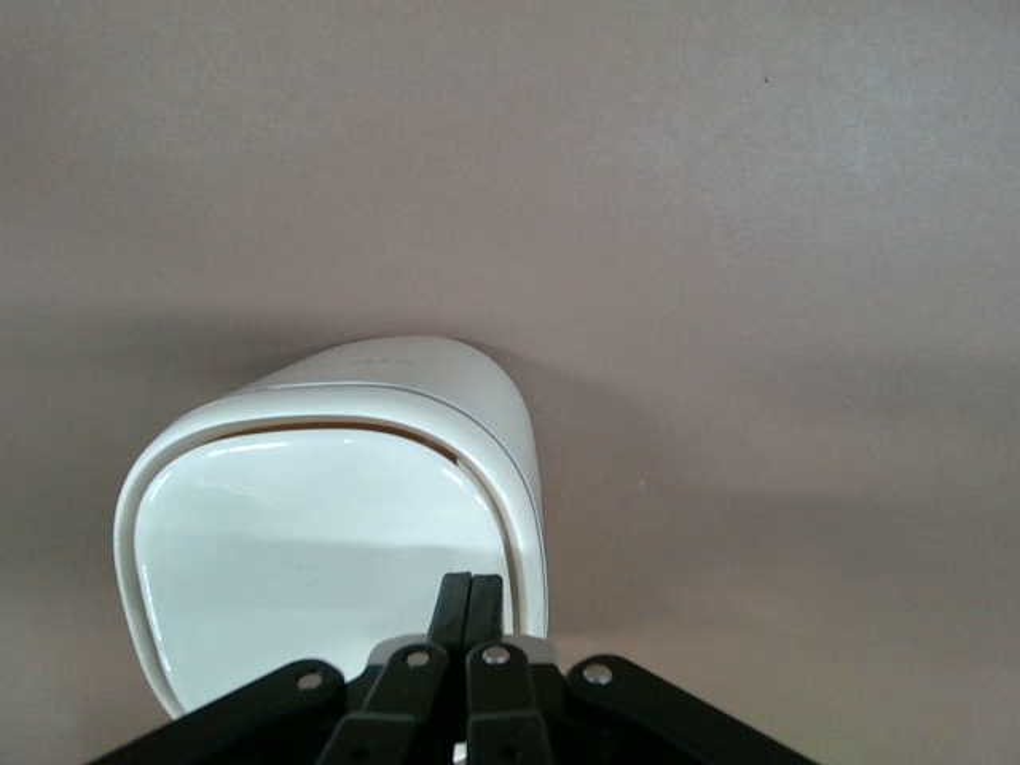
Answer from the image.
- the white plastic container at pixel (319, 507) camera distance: 16.6 centimeters
